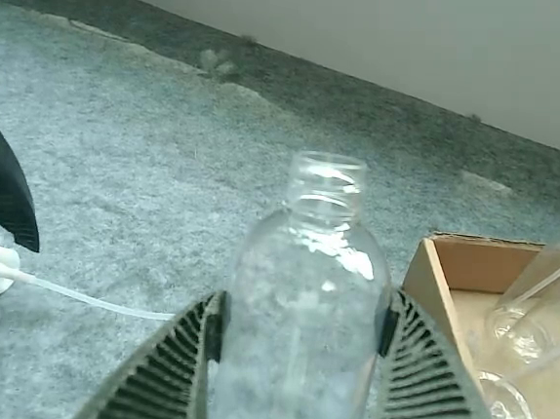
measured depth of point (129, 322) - 221 mm
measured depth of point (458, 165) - 362 mm
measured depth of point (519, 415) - 210 mm
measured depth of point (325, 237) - 119 mm
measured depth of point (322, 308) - 114 mm
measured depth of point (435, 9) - 385 mm
